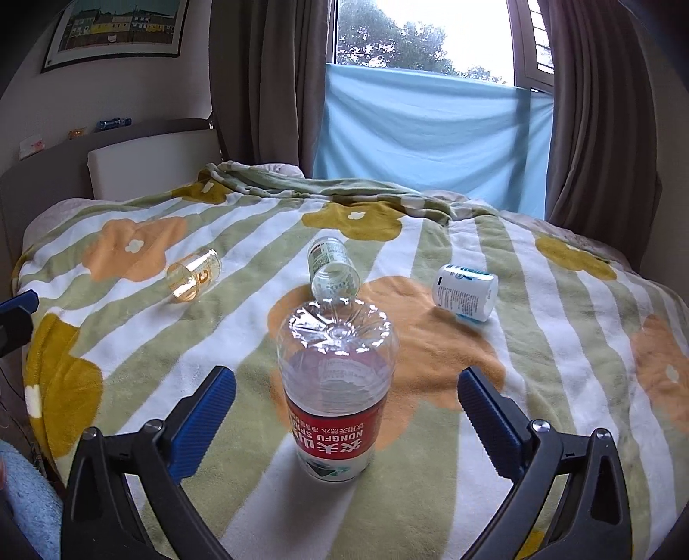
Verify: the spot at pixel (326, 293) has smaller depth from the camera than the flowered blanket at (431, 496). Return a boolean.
false
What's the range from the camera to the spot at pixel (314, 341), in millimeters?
123 mm
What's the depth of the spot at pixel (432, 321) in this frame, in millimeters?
316 mm
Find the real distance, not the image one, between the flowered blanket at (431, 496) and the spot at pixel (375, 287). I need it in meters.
0.295 m
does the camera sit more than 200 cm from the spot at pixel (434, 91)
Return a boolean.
false
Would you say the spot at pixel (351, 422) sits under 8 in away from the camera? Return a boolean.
true
